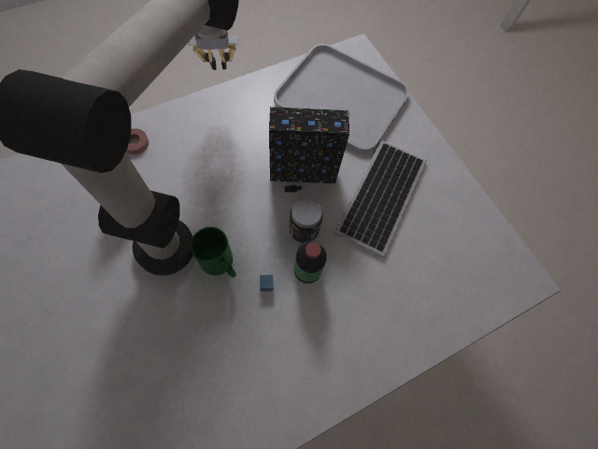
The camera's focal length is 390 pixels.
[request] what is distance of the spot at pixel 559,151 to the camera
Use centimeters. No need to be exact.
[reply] 189
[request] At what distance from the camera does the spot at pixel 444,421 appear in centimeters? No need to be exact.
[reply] 140
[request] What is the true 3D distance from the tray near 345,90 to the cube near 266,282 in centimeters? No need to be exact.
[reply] 60
